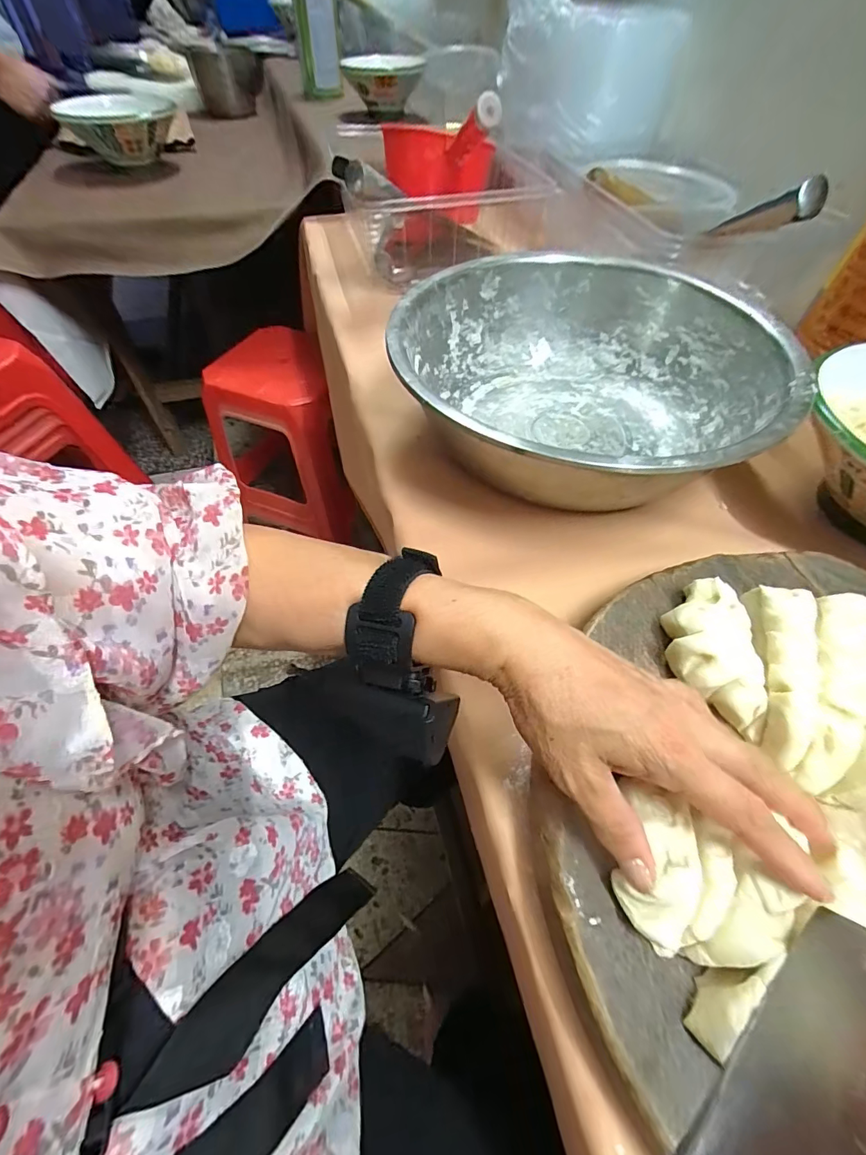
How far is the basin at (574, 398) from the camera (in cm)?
41.5
